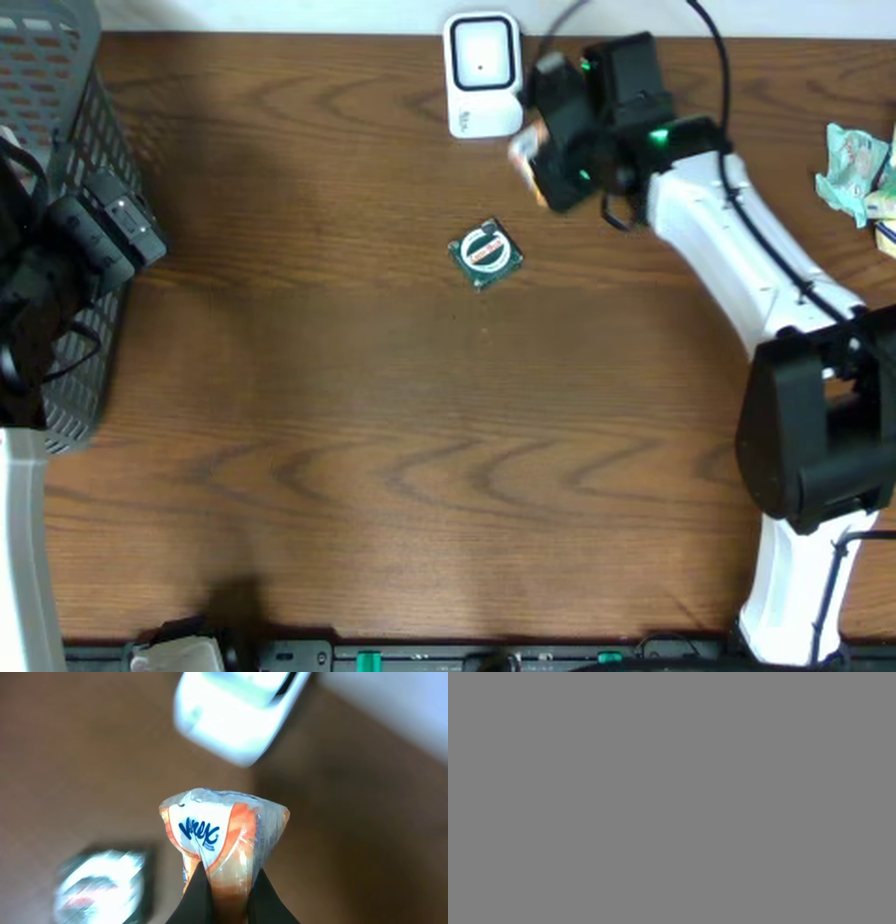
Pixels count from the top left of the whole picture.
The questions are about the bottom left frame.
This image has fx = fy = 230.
The point at (225,703) is how far from the camera in cm? -> 17.8cm
Tell me how far it is between the scanner at (238,714) and the packet at (224,829). I need it in cm. -> 13.1cm
Measure how far the point at (85,807) and the point at (20,870) are from each other. I need it in cm. -> 7.3cm
hey which is further back, the packet at (224,829) or the point at (52,736) -> the point at (52,736)
Need the camera-distance difference: the scanner at (238,714) minus the point at (184,840). I need it in cm. -> 9.0cm
Report the depth value at the point at (20,870). I need it in cm. -> 19.7cm
how far is it the point at (184,840) to the point at (36,804)
I need it in cm. -> 19.8cm
